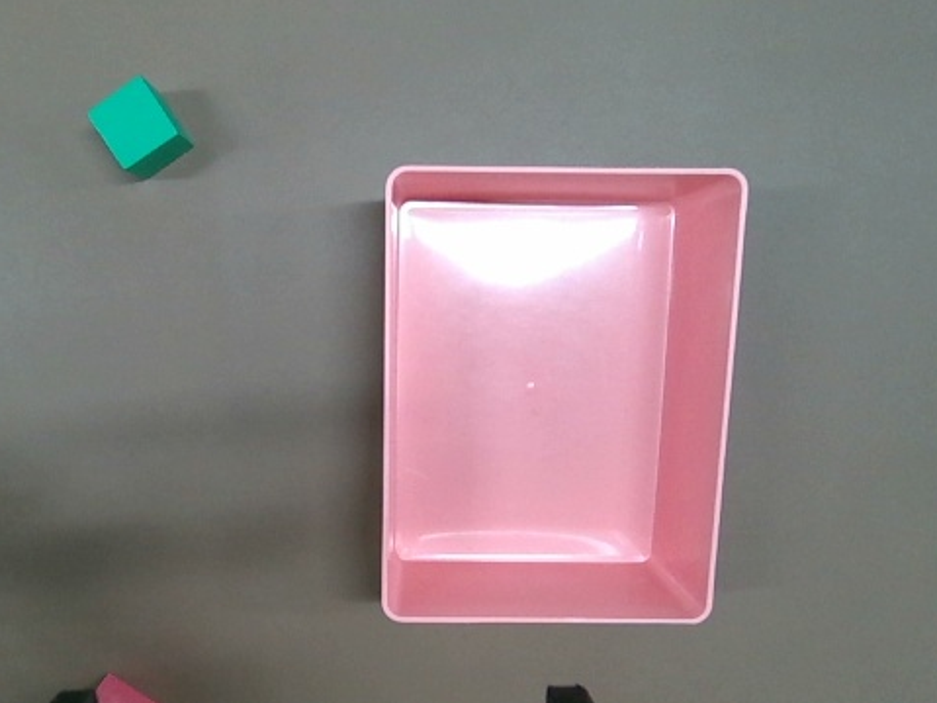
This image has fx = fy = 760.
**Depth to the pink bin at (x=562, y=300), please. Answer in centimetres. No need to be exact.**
61 cm

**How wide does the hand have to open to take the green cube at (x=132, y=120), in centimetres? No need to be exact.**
5 cm

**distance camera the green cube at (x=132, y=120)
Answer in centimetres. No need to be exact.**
54 cm

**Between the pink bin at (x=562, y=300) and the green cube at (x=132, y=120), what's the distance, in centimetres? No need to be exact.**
35 cm

